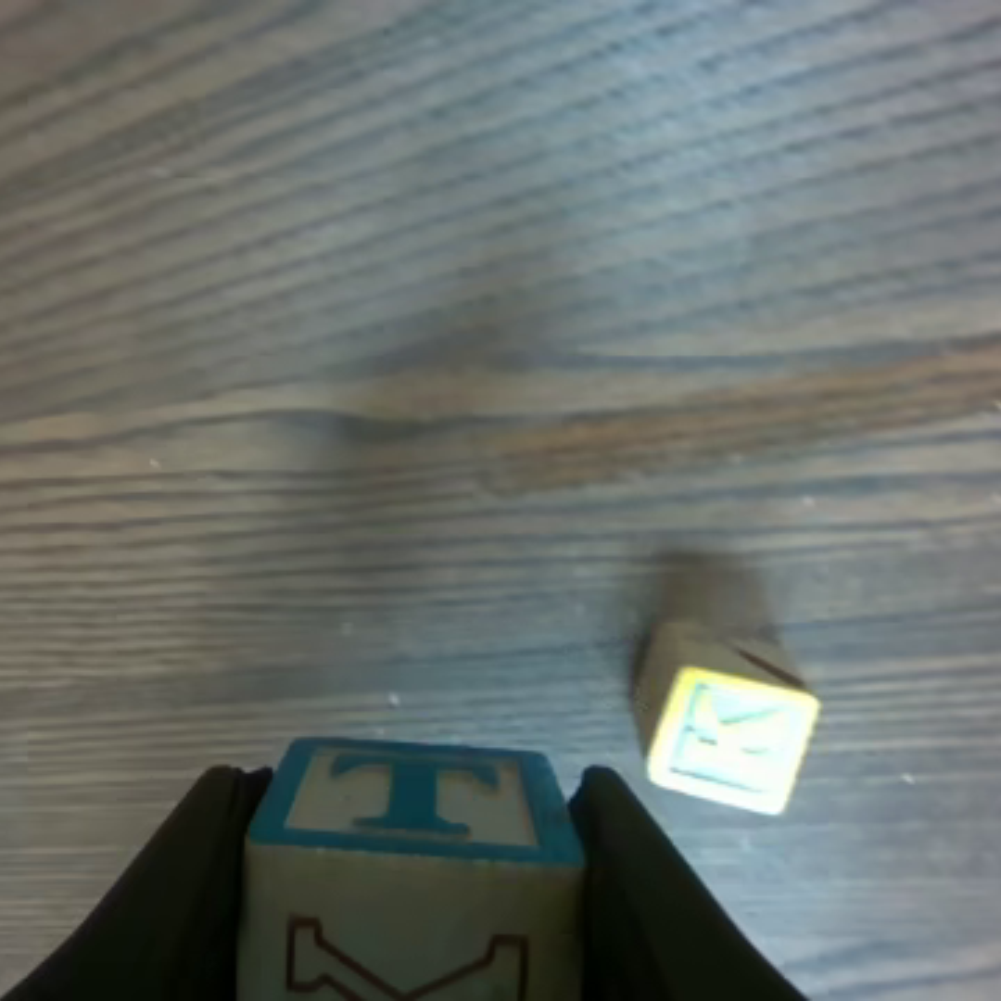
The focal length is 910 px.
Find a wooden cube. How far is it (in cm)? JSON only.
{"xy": [412, 880], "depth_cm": 7.4}
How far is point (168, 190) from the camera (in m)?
0.216
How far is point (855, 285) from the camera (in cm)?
19.9
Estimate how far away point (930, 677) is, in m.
0.216
